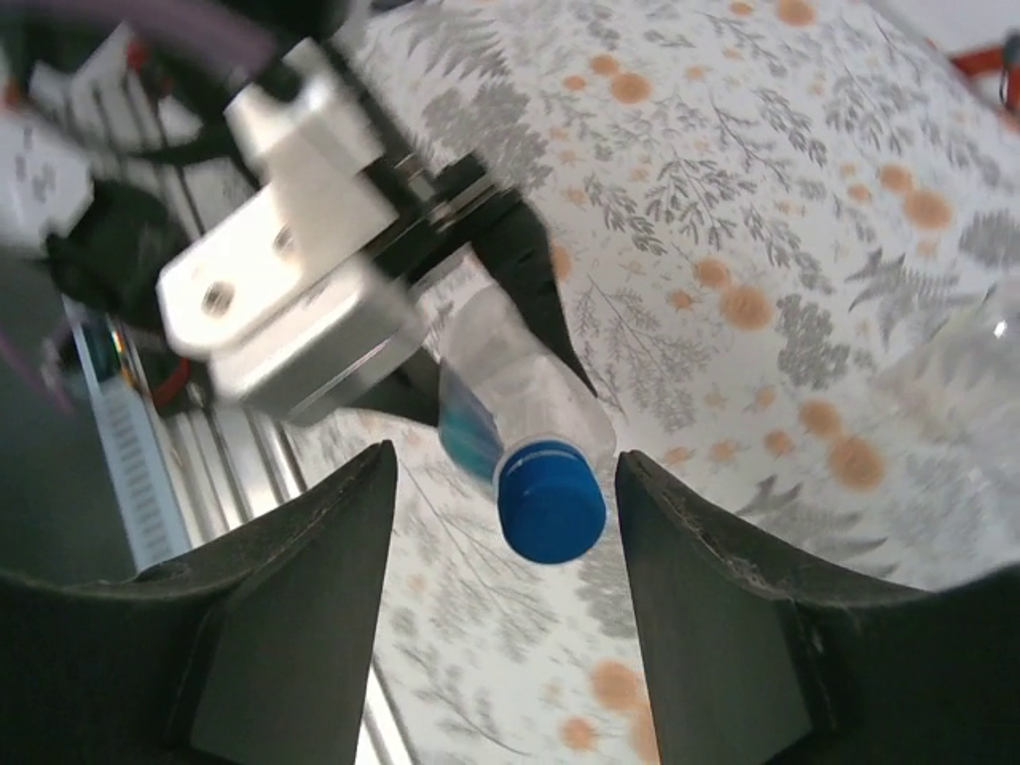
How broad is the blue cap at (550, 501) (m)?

That'd be about 0.029 m.

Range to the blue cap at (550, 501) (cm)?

It's about 17.2 cm away.

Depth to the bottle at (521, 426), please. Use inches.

About 7.9 in from the camera.

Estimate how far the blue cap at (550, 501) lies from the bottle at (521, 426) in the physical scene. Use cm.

Looks like 3.5 cm.

